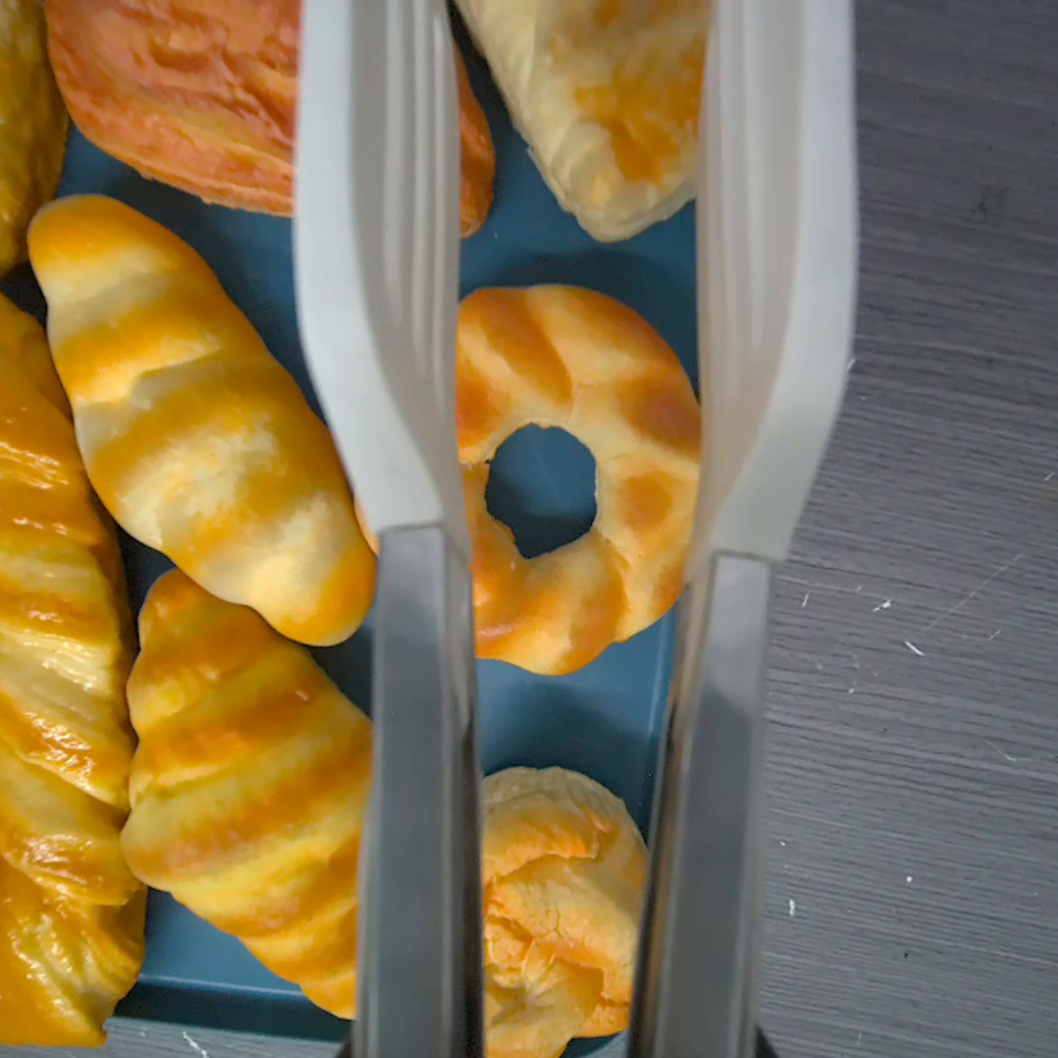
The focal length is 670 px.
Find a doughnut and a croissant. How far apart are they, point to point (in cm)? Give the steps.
Doughnut: at (564, 360), depth ≈ 17.9 cm
Croissant: at (215, 467), depth ≈ 17.7 cm
Offset in the image plane ≈ 9.6 cm
Depth offset = 17.9 - 17.7 = 0.2 cm
Total distance = √(offset in the image plane² + depth offset²) = √(9.6² + 0.2²) = 9.6 cm
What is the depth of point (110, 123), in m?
0.171
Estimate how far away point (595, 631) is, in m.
0.194
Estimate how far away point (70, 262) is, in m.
0.174
